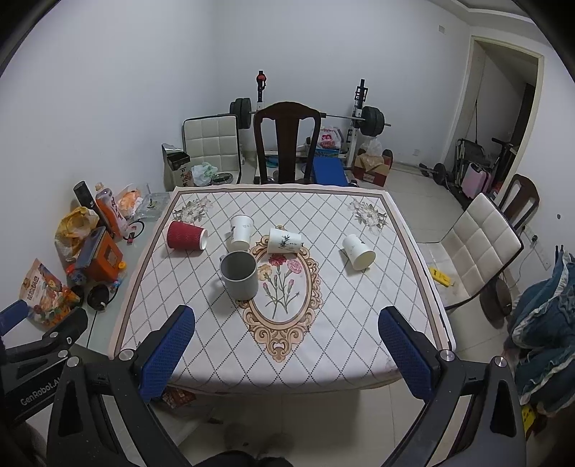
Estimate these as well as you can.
**Question:** is the table near (359, 345) closer than 0.6 metres to the camera
Answer n/a if you can't see it.
**Answer:** Yes

**Question:** Less than 1 metre from the camera: is that where the spot at (354, 93) is?
**Answer:** No

**Question:** I want to know how far the red paper cup is from the camera. (in metres) Answer in a sentence. Answer n/a if you can't see it.
**Answer:** It's 0.576 metres away.

**Question:** From where this photo was taken, how far away is the dark wooden chair near (286, 144)? (in metres) Tell me briefly. Answer n/a if you can't see it.
**Answer:** Estimated at 1.296 metres.

